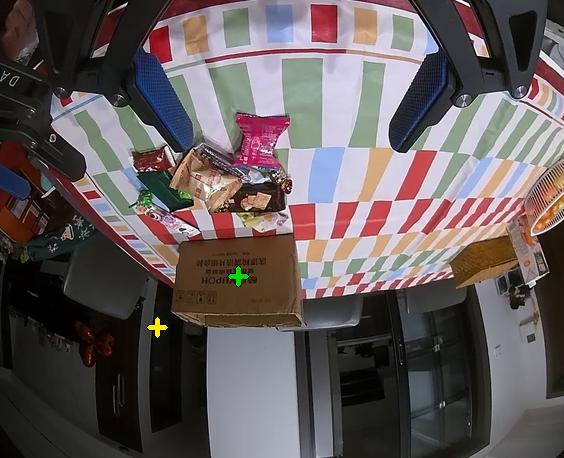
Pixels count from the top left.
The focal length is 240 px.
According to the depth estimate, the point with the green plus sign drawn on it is 40 cm from the camera.
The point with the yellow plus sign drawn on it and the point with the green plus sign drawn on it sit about 293 cm from each other.
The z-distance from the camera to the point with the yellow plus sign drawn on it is 259 cm.
